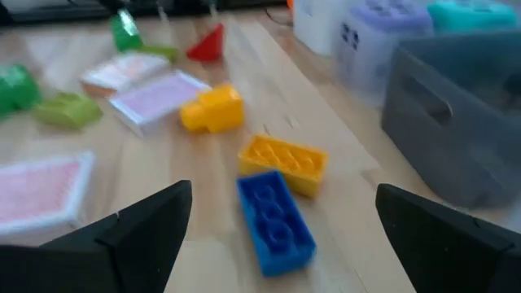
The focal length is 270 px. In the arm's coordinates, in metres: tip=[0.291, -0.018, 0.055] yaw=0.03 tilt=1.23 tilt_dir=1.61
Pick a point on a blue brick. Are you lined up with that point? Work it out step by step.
Blue brick: pixel (285, 244)
Spot straight below the gripper: (283, 260)
Error right in the image ~ 0.001 m
Error up in the image ~ 0.007 m
Image right, in the arm's axes = (cos(yaw), sin(yaw)) = (cos(0.03), sin(0.03)) = (1.000, 0.030)
Image up, in the arm's axes = (-sin(yaw), cos(yaw)) = (-0.030, 1.000)
Move = error right * image right + error up * image up = 0.001 * (1.000, 0.030) + 0.007 * (-0.030, 1.000) = (0.001, 0.007) m
Goal = tip + move = (0.291, -0.018) + (0.001, 0.007) = (0.292, -0.011) m
Distance to move = sqrt(0.001**2 + 0.007**2) = 0.007 m
Lined up (within 0.02 m)? 0.007 < 0.02, so yes
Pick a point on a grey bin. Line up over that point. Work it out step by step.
Grey bin: pixel (451, 115)
Spot straight below the gripper: (283, 260)
Error right in the image ~ 0.113 m
Error up in the image ~ 0.076 m
Image right, in the arm's axes = (cos(yaw), sin(yaw)) = (cos(0.03), sin(0.03)) = (1.000, 0.030)
Image up, in the arm's axes = (-sin(yaw), cos(yaw)) = (-0.030, 1.000)
Move = error right * image right + error up * image up = 0.113 * (1.000, 0.030) + 0.076 * (-0.030, 1.000) = (0.111, 0.079) m
Goal = tip + move = (0.291, -0.018) + (0.111, 0.079) = (0.402, 0.061) m
Distance to move = sqrt(0.111**2 + 0.079**2) = 0.136 m
Lined up before the move (within 0.02 m)? 0.136 >= 0.02, so no
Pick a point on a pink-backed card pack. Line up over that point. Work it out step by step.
Pink-backed card pack: pixel (145, 104)
Spot straight below the gripper: (283, 260)
Error right in the image ~ -0.132 m
Error up in the image ~ 0.164 m
Image right, in the arm's axes = (cos(yaw), sin(yaw)) = (cos(0.03), sin(0.03)) = (1.000, 0.030)
Image up, in the arm's axes = (-sin(yaw), cos(yaw)) = (-0.030, 1.000)
Move = error right * image right + error up * image up = -0.132 * (1.000, 0.030) + 0.164 * (-0.030, 1.000) = (-0.137, 0.160) m
Goal = tip + move = (0.291, -0.018) + (-0.137, 0.160) = (0.154, 0.142) m
Distance to move = sqrt((-0.137)**2 + 0.160**2) = 0.211 m
Lined up before the move (within 0.02 m)? 0.211 >= 0.02, so no
